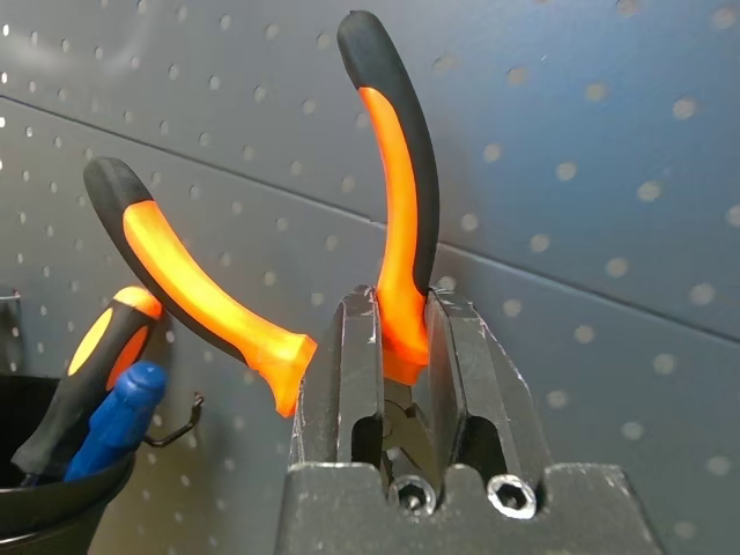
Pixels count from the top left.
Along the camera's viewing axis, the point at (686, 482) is 14.3 centimeters out.
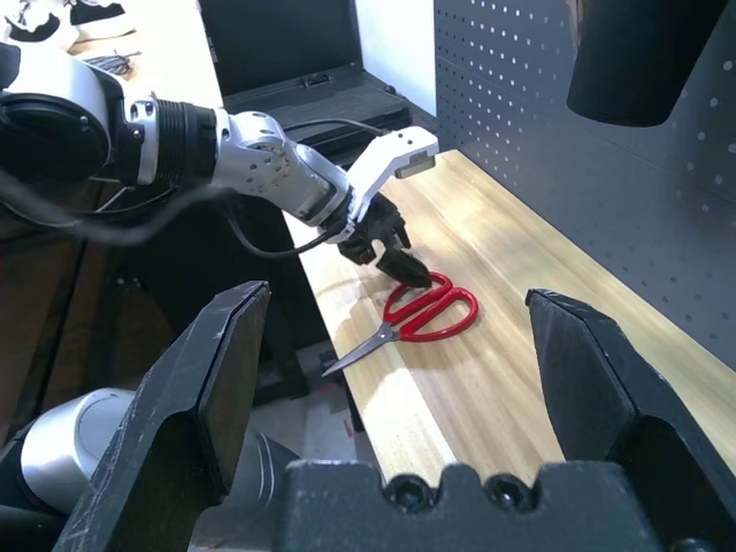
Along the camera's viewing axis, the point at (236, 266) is 96.0 centimeters out.
